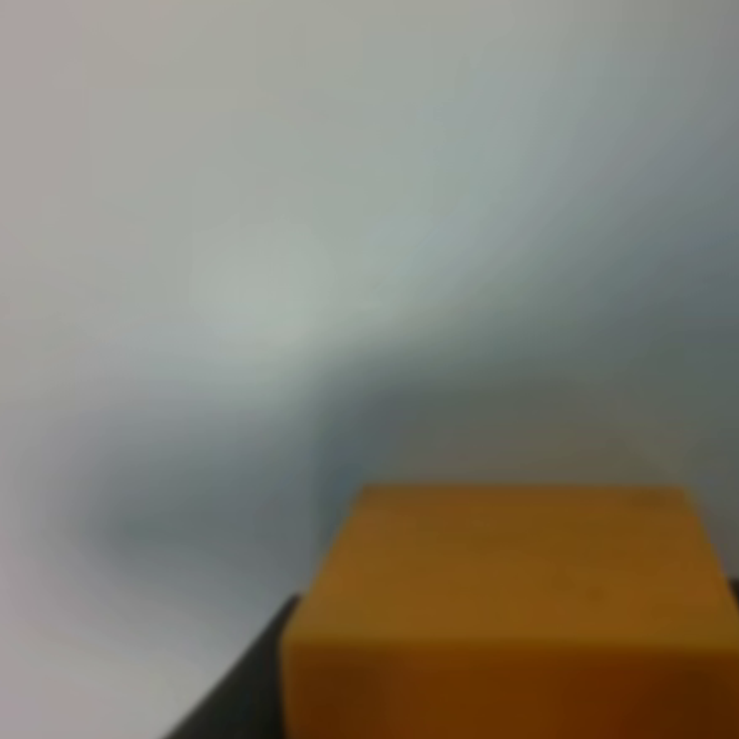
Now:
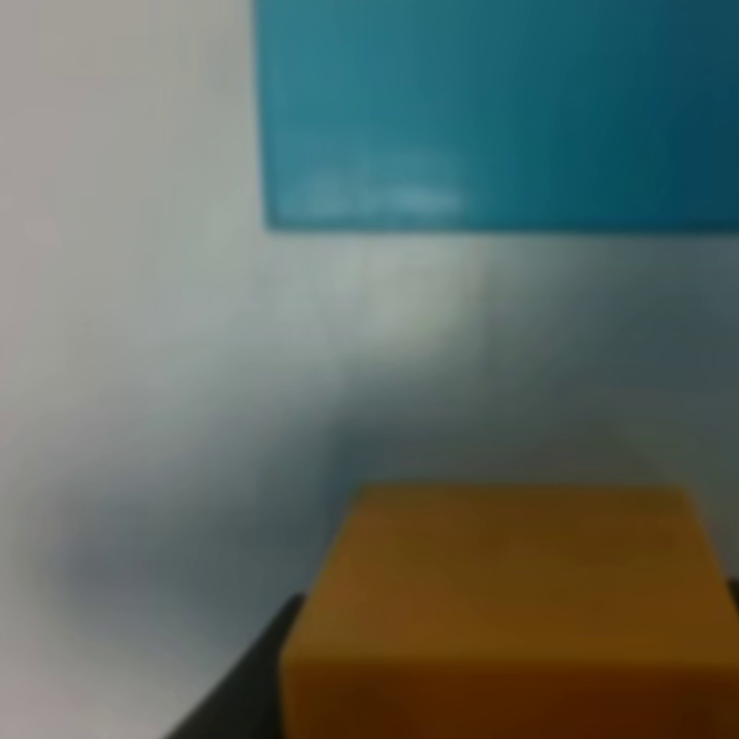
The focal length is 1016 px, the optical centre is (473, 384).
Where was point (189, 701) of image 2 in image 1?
on the gripper
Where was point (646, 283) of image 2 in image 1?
out of view
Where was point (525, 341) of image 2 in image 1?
out of view
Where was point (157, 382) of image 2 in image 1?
out of view
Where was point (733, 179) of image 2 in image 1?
out of view
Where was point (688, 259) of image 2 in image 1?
out of view
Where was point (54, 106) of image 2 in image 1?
out of view
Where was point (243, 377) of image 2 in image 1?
out of view
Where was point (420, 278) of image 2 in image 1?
out of view
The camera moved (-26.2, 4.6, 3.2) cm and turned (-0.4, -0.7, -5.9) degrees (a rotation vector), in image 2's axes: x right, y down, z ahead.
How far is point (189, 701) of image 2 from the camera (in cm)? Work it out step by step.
In image 1: it moves with the camera, so can't triangulate
Depth ≈ 10.7 cm
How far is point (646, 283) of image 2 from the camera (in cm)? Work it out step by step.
In image 1: out of view, so can't triangulate
Depth ≈ 12.3 cm
